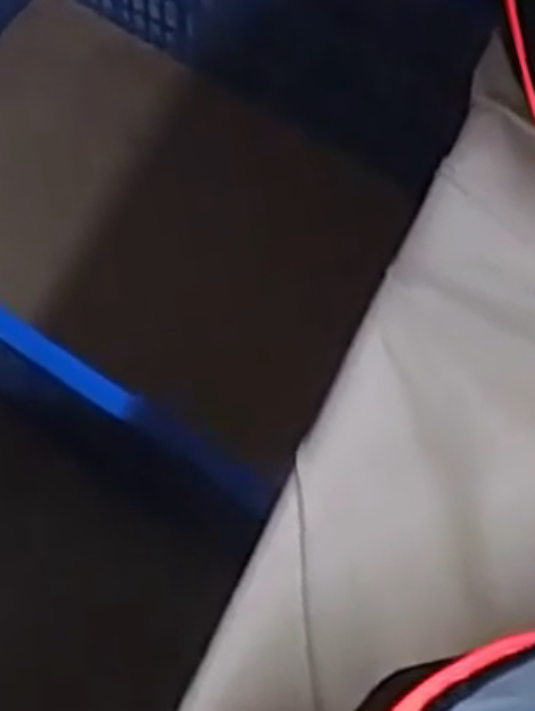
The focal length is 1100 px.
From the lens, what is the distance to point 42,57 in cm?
149.6

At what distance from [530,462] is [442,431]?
0.175 ft

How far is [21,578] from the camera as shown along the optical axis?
50.34 inches

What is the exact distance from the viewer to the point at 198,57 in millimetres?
1494

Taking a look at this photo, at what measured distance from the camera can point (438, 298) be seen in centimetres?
70.8

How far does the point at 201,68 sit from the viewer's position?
1504 mm

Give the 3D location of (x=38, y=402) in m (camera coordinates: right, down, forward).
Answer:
(-0.274, 0.055, 1.313)

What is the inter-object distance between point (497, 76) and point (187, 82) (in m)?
0.834

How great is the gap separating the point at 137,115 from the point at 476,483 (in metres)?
0.991

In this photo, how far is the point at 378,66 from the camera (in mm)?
1323

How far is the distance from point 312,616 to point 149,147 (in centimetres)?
100.9

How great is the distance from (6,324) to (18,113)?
0.627m

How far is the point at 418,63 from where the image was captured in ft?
4.206

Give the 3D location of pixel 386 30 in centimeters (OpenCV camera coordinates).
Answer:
(13.9, -37.8, 126.6)

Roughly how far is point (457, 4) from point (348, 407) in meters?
0.662

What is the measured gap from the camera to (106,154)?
153.4cm

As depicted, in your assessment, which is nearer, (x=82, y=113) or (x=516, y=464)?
(x=516, y=464)

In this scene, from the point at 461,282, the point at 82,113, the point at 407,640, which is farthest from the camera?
the point at 82,113

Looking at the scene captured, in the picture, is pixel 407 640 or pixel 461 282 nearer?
pixel 407 640

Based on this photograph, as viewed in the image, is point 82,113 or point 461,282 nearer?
point 461,282

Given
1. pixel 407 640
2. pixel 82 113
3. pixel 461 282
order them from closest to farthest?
1. pixel 407 640
2. pixel 461 282
3. pixel 82 113

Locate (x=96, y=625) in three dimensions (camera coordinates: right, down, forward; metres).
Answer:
(-0.190, 0.293, 1.237)

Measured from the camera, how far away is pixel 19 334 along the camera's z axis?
0.973 m
